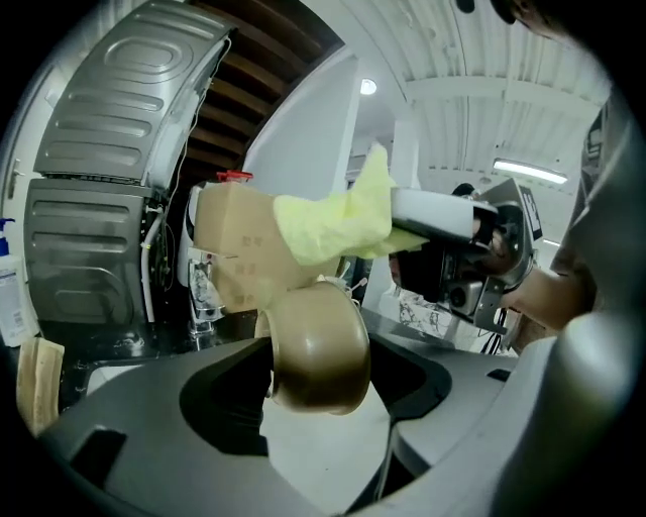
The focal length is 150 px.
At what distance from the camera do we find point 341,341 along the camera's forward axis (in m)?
0.08

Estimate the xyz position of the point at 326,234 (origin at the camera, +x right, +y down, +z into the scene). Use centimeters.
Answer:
(0.2, -1.4, 9.1)

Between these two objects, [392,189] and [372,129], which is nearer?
[392,189]

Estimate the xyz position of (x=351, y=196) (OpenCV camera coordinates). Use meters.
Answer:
(0.019, -0.041, 0.095)

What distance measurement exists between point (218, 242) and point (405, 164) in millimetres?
1748

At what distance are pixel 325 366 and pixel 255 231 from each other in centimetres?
35.8

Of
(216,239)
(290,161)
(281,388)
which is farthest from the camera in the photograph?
(290,161)

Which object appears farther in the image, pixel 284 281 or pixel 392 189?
pixel 284 281

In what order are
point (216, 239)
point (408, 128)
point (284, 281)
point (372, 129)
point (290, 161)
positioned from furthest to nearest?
point (372, 129) → point (408, 128) → point (290, 161) → point (284, 281) → point (216, 239)

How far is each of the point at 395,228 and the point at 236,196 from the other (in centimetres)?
33.4

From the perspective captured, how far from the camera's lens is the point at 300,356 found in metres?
0.07

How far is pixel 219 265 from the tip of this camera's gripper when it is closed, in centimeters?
32.7

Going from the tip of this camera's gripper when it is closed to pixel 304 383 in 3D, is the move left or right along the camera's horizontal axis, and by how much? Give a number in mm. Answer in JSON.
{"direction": "left", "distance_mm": 18}

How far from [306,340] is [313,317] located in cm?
1.4

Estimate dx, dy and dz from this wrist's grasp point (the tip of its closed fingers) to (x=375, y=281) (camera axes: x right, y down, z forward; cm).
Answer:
(53.3, 18.2, 138.6)

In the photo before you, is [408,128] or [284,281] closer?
[284,281]

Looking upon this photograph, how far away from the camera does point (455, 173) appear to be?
2144 millimetres

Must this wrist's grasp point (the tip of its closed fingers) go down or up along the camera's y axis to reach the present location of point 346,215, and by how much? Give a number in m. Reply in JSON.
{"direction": "up", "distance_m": 0.080}

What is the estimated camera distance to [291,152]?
1.11m

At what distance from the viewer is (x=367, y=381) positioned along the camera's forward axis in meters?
0.07

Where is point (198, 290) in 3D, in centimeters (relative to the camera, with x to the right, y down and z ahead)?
(-19.7, 5.1, 20.0)

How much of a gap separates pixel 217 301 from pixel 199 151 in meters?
2.12

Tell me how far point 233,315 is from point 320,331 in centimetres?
35.3

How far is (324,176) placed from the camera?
2.843 feet

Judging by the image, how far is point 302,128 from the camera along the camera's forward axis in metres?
1.04

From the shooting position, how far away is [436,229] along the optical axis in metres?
0.09

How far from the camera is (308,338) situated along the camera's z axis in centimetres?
7.8
